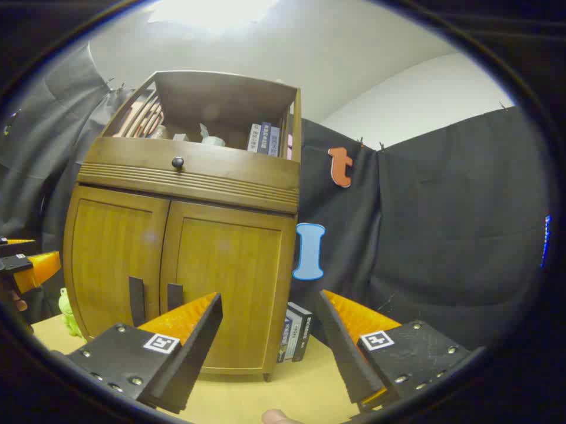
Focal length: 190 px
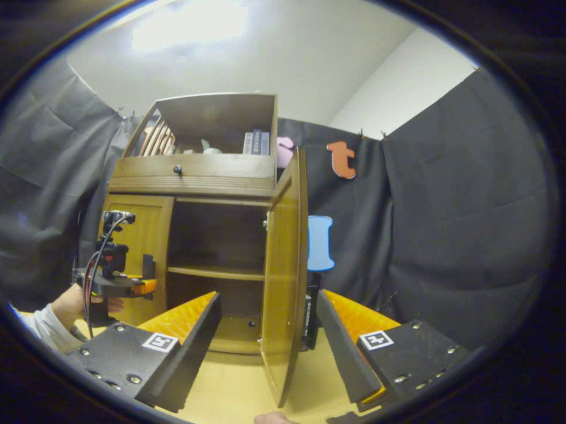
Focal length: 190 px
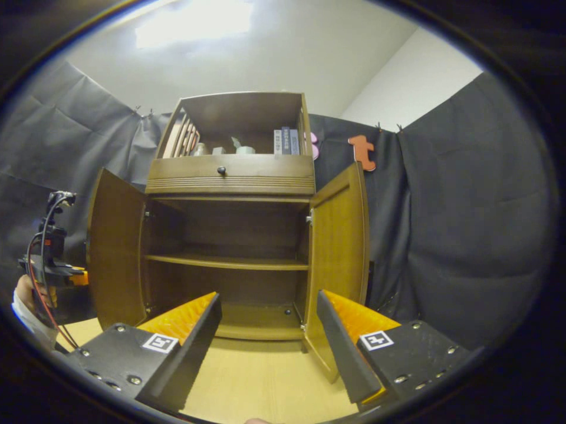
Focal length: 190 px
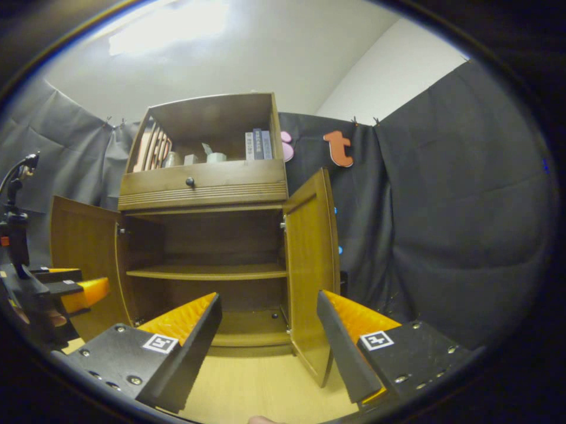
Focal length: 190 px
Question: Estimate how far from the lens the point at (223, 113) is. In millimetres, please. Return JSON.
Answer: {"result_mm": 721}

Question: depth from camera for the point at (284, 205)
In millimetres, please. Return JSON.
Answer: {"result_mm": 511}

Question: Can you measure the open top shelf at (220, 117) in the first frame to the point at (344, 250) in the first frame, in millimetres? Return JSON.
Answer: {"result_mm": 1045}

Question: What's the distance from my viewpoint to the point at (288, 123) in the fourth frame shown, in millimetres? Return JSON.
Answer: {"result_mm": 1067}

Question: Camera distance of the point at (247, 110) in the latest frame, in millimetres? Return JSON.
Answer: {"result_mm": 732}

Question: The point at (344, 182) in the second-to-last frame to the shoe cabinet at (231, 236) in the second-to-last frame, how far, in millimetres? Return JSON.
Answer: {"result_mm": 623}

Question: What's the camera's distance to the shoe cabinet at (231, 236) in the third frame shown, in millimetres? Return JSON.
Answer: {"result_mm": 816}

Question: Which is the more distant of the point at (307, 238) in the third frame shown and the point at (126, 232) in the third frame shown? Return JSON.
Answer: {"result": "point at (307, 238) in the third frame shown"}

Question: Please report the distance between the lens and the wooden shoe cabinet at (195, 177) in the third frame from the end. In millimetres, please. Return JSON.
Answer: {"result_mm": 473}

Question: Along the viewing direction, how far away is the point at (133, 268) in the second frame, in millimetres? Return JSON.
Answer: {"result_mm": 380}

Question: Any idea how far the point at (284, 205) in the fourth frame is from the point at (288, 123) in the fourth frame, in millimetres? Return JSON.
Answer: {"result_mm": 828}

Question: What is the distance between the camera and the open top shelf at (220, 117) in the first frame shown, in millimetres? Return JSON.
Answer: {"result_mm": 828}

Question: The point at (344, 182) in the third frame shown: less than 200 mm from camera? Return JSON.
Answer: {"result": false}

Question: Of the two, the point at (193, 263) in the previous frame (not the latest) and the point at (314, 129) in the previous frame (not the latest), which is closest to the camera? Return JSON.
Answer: {"result": "point at (193, 263) in the previous frame (not the latest)"}

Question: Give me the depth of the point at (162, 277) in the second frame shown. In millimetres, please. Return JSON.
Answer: {"result_mm": 398}

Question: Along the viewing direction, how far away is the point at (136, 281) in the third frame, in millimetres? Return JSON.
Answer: {"result_mm": 391}

